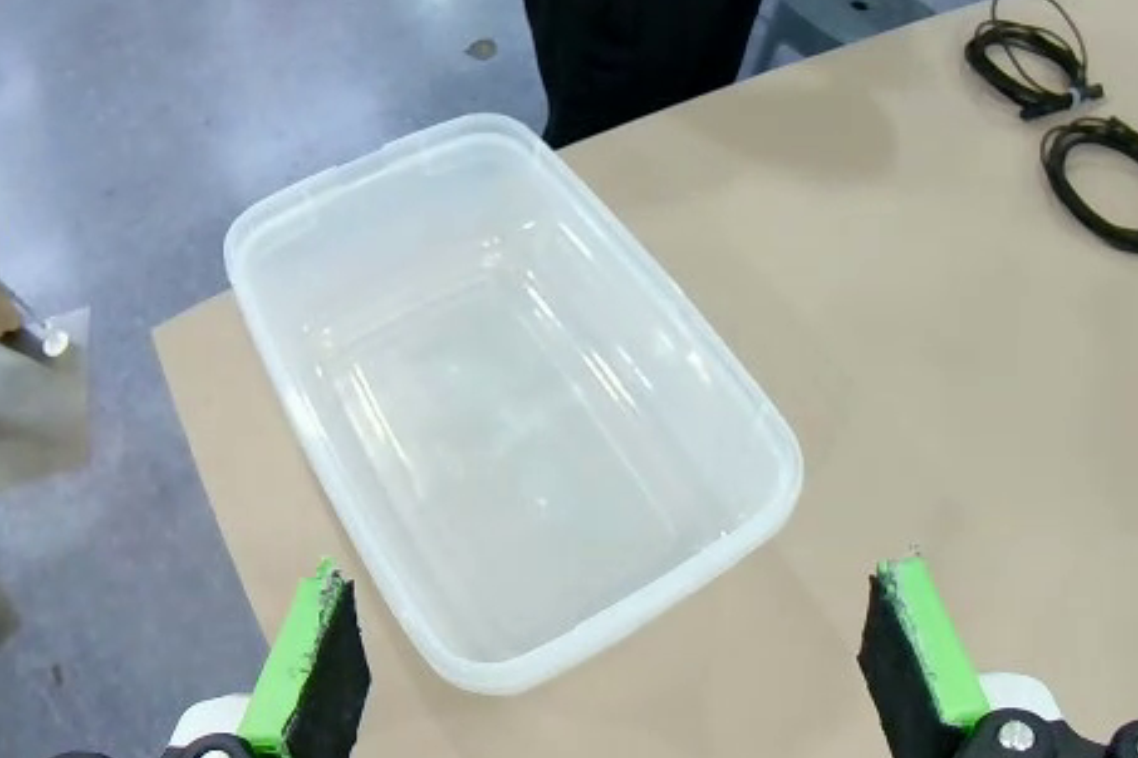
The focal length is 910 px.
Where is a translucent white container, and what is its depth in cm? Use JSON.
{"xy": [543, 450], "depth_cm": 56.5}
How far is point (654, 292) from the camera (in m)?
0.499
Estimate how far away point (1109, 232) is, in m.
0.686
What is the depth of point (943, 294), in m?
0.652
